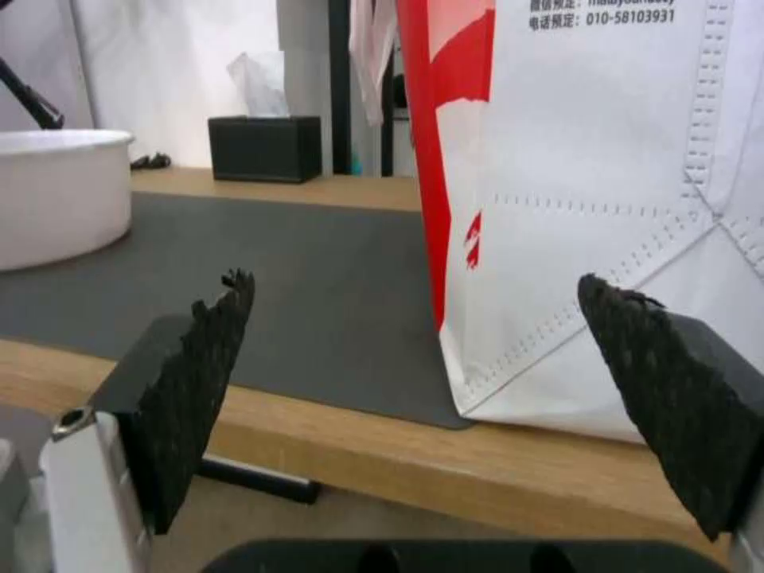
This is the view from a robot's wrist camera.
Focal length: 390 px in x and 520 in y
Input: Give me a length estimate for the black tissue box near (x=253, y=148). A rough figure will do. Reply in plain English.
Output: 23 centimeters, roughly.
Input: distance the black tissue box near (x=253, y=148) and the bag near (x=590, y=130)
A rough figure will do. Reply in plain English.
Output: Roughly 72 centimeters in a straight line.
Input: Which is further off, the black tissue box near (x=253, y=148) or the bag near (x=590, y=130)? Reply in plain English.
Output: Farther: the black tissue box
